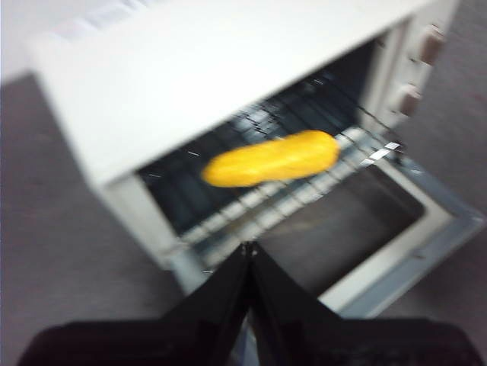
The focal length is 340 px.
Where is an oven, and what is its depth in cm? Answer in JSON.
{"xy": [156, 87], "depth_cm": 28.1}
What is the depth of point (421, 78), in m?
0.399
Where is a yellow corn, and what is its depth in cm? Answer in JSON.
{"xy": [303, 154], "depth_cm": 34.0}
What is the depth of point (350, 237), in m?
0.407
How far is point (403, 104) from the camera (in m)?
0.404
